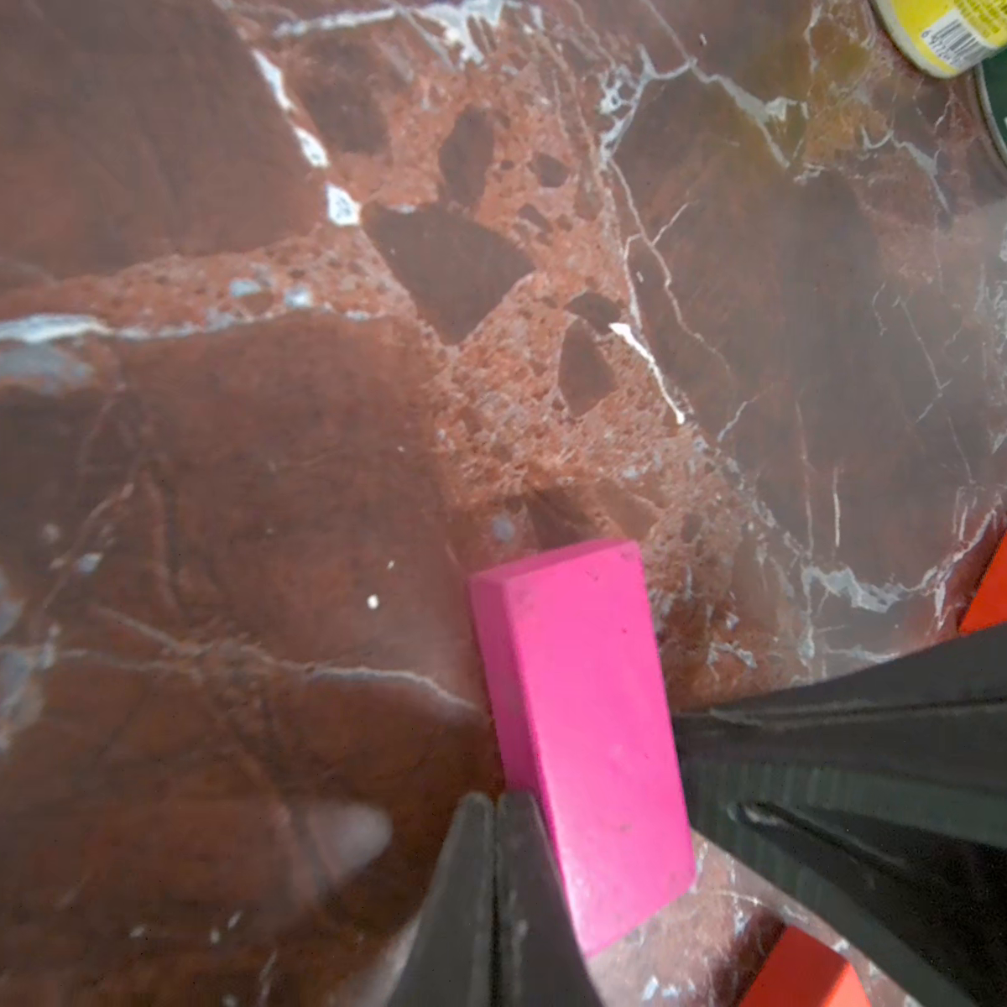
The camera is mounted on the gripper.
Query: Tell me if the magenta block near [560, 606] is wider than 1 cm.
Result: Yes
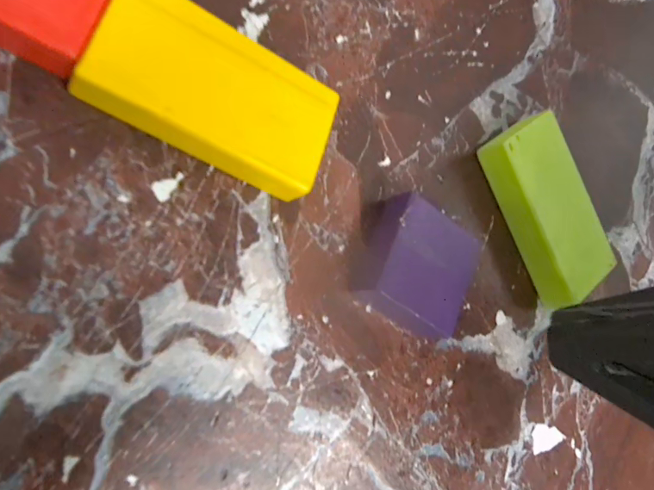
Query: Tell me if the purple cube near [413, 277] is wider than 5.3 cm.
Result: No
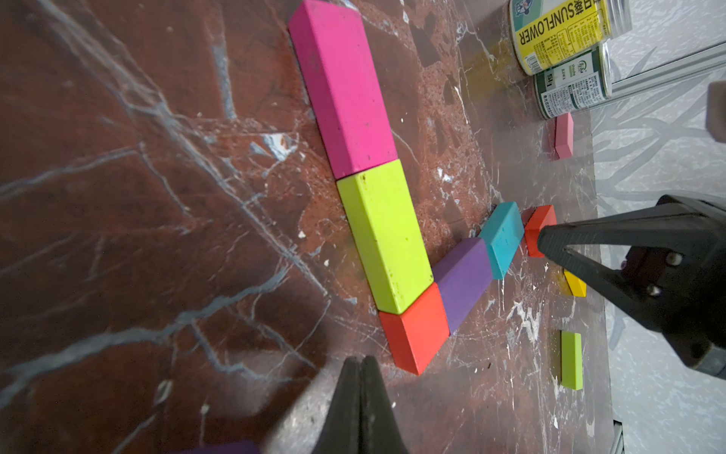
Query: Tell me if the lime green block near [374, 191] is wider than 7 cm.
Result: No
